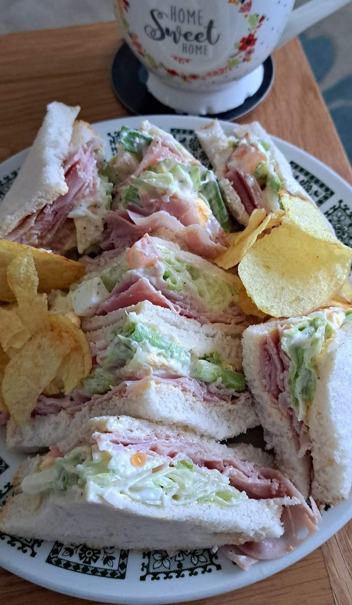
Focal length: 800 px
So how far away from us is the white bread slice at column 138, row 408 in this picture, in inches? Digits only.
14.7
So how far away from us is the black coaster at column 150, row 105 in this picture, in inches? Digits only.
21.1
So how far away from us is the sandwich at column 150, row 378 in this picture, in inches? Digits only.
14.8
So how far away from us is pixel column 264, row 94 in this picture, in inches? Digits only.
21.3
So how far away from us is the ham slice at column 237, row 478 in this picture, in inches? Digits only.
14.9
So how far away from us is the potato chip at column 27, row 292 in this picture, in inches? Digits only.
16.3
